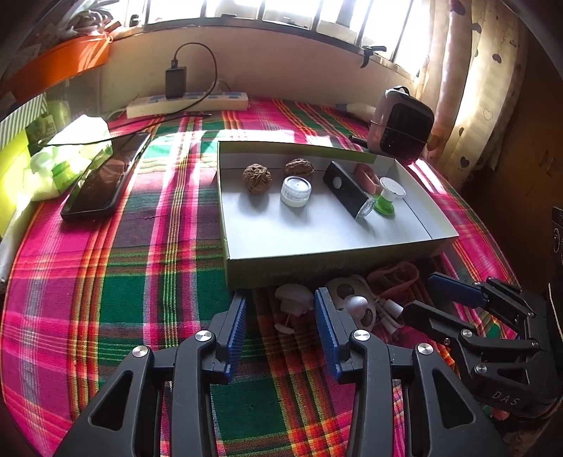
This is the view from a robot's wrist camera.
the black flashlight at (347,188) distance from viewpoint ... 212 mm
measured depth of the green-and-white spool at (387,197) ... 217 mm
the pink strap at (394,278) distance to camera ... 159 mm
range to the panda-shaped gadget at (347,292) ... 132 mm
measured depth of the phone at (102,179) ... 181 mm
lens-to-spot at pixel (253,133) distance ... 299 mm
